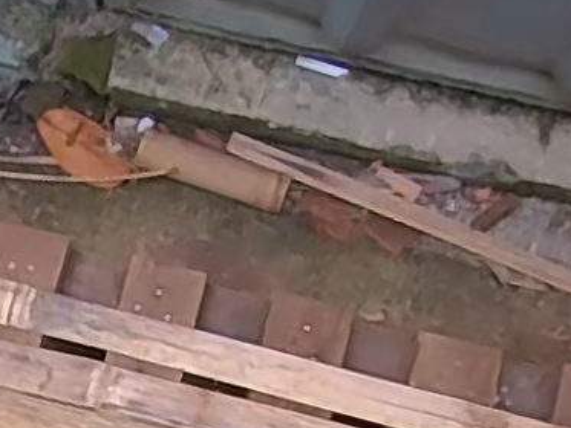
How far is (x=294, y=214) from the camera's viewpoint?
3.798 feet

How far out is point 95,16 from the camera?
1107 millimetres

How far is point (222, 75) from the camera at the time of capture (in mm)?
1121

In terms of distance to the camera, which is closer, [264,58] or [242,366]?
[242,366]

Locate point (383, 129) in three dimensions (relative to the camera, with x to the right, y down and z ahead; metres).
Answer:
(0.112, -0.098, 1.128)

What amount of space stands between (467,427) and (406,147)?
1.695ft

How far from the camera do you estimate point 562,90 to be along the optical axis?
3.486ft

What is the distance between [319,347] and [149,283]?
0.131 metres

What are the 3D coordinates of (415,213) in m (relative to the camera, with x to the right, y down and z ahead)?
(0.155, 0.000, 1.175)

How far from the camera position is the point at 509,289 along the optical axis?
115.6cm

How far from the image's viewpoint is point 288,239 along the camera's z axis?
1.147m

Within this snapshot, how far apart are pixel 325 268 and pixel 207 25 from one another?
0.319 meters

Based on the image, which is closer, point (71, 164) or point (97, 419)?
point (97, 419)

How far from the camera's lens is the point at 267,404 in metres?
0.671

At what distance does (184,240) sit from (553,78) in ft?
1.467

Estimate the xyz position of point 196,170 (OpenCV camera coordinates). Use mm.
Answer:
(-107, -52, 1135)

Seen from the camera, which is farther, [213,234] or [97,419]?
[213,234]

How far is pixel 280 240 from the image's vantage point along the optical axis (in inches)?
45.10

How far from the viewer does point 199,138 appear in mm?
1162

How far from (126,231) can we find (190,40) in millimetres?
242

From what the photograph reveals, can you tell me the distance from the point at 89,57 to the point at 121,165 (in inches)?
5.39
